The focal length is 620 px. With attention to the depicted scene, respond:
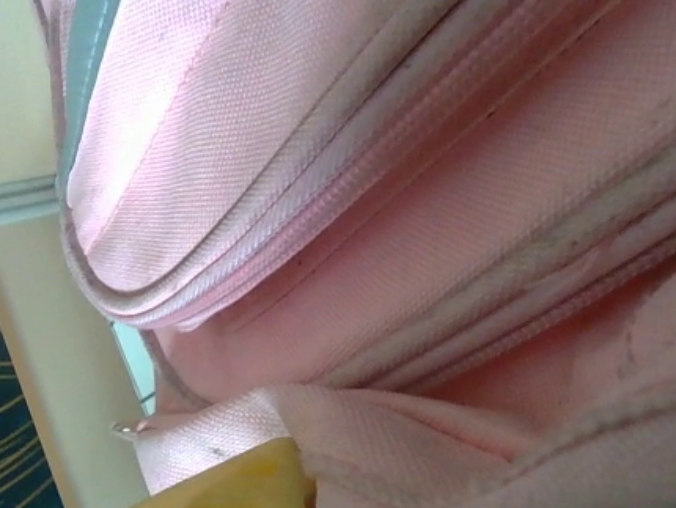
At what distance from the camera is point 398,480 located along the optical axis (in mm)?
76

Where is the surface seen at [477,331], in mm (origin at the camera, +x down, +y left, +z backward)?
(13, -23, -105)

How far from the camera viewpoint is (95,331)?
30.75 inches

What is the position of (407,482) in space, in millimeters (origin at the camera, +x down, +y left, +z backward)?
(27, -8, -76)

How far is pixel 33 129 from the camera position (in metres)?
0.68

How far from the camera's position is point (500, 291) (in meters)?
0.10

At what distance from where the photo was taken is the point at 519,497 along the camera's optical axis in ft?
0.22

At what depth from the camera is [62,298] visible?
77.7cm

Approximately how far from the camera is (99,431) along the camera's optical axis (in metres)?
0.74

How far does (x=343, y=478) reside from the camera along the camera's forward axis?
0.08 metres

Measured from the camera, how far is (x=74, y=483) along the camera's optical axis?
709 millimetres

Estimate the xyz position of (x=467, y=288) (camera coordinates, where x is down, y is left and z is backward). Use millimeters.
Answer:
(6, -21, -101)
